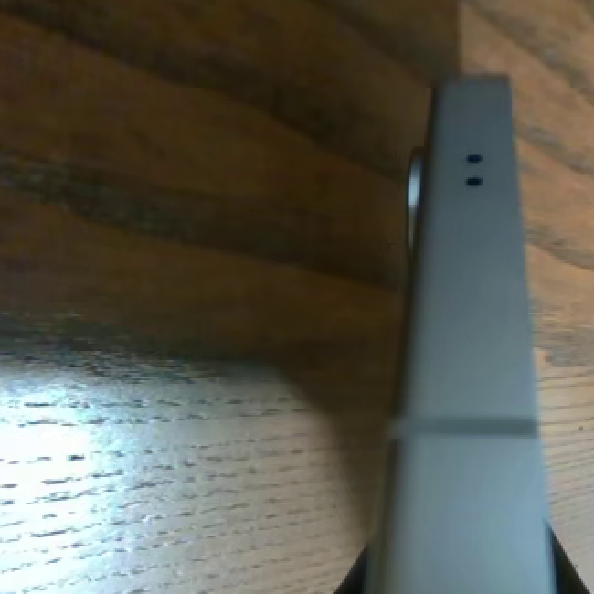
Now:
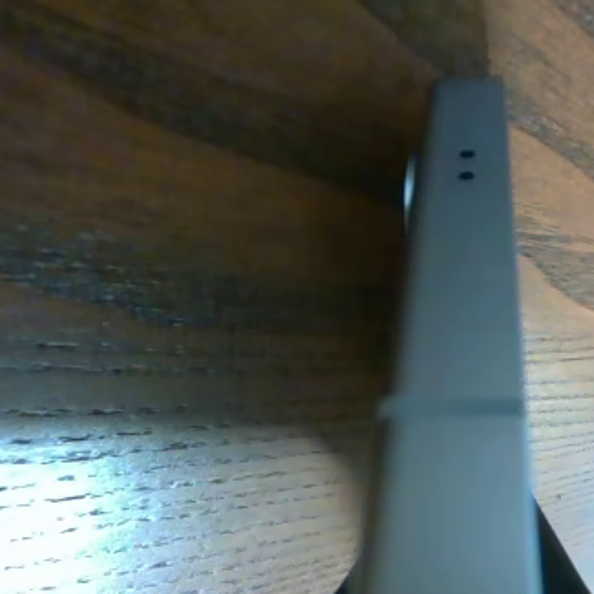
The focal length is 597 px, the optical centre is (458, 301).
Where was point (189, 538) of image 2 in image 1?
[163, 566]
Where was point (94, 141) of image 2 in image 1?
[63, 243]
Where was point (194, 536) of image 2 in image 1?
[168, 564]
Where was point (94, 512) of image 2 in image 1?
[75, 545]
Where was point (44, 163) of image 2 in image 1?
[23, 262]
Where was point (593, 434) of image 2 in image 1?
[552, 459]
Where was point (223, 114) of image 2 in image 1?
[170, 213]
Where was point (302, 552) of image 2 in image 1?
[272, 578]
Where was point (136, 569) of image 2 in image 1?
out of view
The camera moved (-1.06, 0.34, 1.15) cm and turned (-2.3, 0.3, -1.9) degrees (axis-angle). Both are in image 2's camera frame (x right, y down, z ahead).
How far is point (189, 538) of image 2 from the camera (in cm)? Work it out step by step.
Same point in image 1: (163, 566)
Lens distortion: small
With the camera's turn undone = (163, 566) rotated by (2.3, -0.3, 1.9) degrees = (156, 529)
Parallax in x = 156 − 189 = -33 px
Pixels from centre = 156 − 458 = -302 px
Depth = (focal length × move right − pixels from centre × move ahead) / parallax = (597 × (-1.06) − (-302) × 1.15) / (-33) = (-632.82 − (-347.3)) / (-33) = -285.52 / (-33) = 8.7 cm
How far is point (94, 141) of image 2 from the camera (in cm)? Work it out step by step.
Same point in image 1: (63, 243)
Lens distortion: small
With the camera's turn undone = (63, 243) rotated by (2.3, -0.3, 1.9) degrees = (59, 205)
Parallax in y = 205 − 141 = 64 px
Pixels from centre = 205 − 301 = -96 px
Depth = (focal length × move down − pixels from centre × move ahead) / parallax = (597 × 0.34 − (-96) × 1.15) / 64 = (202.98 − (-110.4)) / 64 = 313.38 / 64 = 4.9 cm
